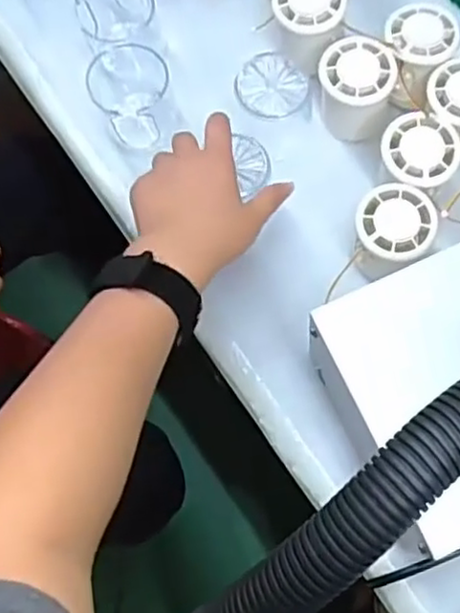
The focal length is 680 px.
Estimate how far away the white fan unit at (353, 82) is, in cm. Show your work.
Endpoints: (357, 35), (357, 142)
True size ≈ 8.2 cm
Apparent size = 142 - 35 = 107 px
Distance = focal length · true size / apparent size = 680 · 8.2 / 107 = 52.1 cm
